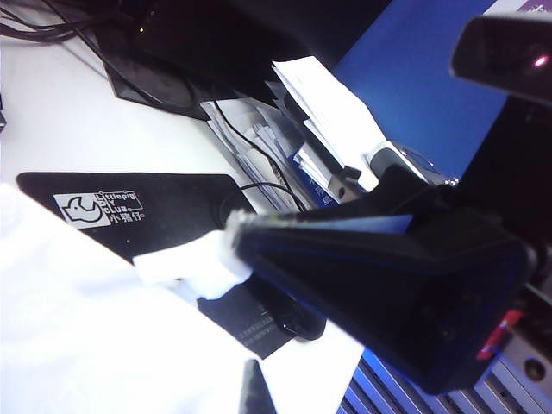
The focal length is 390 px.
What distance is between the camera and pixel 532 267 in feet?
0.379

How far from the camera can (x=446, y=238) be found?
4.92 inches

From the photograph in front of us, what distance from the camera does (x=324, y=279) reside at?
4.94 inches

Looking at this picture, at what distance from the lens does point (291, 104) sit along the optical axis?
50.0 centimetres

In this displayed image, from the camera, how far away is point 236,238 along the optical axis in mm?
117

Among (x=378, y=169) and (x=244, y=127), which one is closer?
(x=378, y=169)

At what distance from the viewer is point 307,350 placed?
1.249 ft

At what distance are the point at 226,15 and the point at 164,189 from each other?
24.8cm

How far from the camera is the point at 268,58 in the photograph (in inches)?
22.72

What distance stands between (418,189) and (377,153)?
14.26 inches

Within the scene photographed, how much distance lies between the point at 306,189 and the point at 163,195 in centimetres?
19.2

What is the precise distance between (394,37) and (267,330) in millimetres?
529

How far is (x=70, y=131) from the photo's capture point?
0.356 metres

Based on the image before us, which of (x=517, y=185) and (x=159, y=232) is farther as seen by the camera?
(x=159, y=232)

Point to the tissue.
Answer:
(78, 337)

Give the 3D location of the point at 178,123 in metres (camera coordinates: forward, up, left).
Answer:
(0.497, 0.107, 0.133)

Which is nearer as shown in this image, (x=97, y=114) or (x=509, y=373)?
(x=97, y=114)

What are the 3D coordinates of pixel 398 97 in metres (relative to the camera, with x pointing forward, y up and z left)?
(0.664, 0.188, -0.196)
